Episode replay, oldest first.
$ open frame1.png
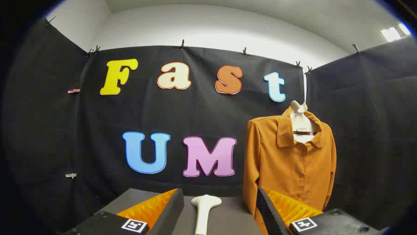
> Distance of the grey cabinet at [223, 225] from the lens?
Close to 13.9 in.
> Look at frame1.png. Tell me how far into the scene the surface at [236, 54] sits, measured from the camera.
Somewhere near 44.7 in.
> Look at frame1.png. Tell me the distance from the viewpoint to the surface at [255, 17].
51.5 in.
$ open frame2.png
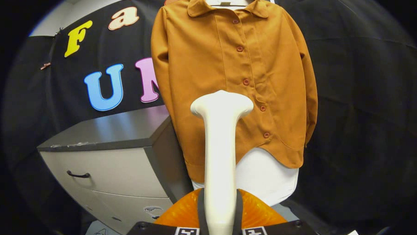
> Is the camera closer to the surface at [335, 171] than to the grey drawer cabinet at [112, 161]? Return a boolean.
false
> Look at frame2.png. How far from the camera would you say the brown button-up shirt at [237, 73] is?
The brown button-up shirt at [237, 73] sits about 14.8 in away.
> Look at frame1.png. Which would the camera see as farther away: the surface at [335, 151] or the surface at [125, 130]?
The more distant is the surface at [125, 130].
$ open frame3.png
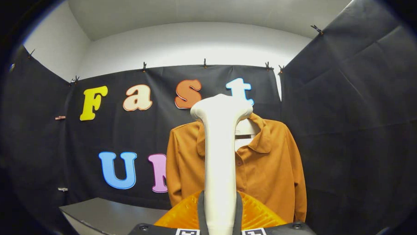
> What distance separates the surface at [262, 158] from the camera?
Somewhere near 17.1 in.
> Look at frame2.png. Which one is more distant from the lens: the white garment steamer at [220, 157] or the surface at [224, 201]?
The farther one is the white garment steamer at [220, 157].
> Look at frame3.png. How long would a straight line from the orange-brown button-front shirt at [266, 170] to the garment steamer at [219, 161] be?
Close to 14.4 in.
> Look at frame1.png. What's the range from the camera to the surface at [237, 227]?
Roughly 13.5 in from the viewpoint.
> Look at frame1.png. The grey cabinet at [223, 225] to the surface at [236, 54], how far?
Just about 50.2 in.
